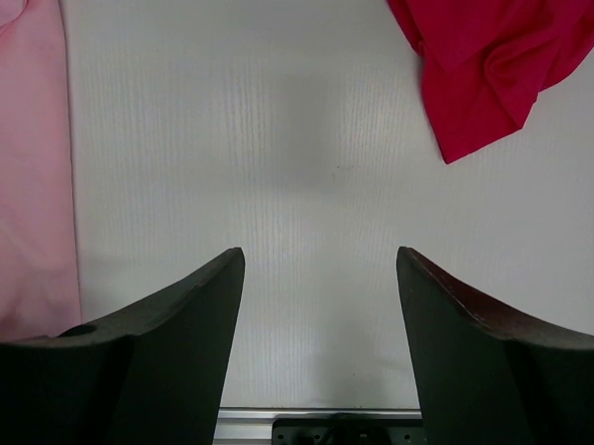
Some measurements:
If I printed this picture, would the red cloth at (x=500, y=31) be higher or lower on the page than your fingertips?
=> higher
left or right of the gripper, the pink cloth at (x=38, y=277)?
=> left
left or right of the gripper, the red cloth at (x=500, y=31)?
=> right
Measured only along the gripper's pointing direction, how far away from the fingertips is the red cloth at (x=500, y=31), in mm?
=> 208
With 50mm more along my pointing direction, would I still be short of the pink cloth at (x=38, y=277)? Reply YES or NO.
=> YES
